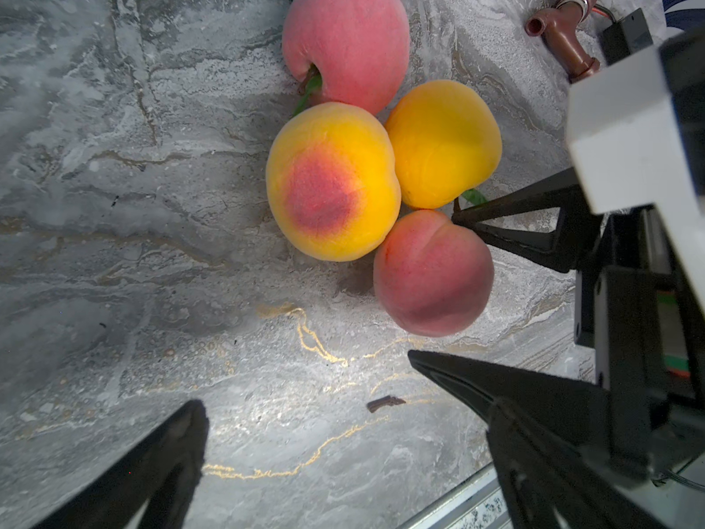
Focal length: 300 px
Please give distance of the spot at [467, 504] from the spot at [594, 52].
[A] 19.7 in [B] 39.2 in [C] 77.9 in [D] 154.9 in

A

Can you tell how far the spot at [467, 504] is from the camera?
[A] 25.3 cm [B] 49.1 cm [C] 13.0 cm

A

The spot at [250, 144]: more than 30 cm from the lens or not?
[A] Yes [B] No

B

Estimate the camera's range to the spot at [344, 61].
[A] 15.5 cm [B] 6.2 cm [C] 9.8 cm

A

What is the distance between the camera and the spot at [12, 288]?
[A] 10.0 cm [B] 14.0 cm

B

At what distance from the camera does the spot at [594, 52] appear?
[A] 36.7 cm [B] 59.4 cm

A

